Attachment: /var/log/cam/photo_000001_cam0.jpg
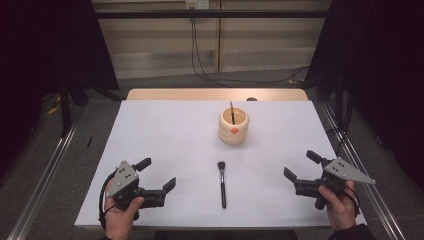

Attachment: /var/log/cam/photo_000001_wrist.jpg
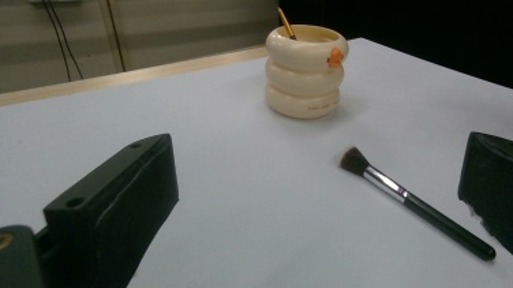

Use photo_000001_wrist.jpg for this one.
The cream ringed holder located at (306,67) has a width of 9.3 centimeters.
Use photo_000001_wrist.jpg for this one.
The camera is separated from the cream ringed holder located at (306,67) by 33.5 centimeters.
